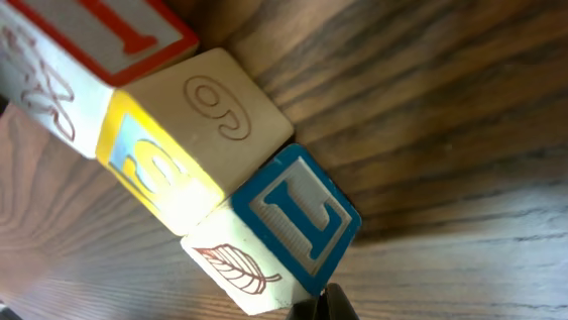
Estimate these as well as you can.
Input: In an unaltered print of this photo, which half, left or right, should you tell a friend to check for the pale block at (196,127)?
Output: Left
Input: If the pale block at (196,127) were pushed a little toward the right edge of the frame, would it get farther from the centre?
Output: No
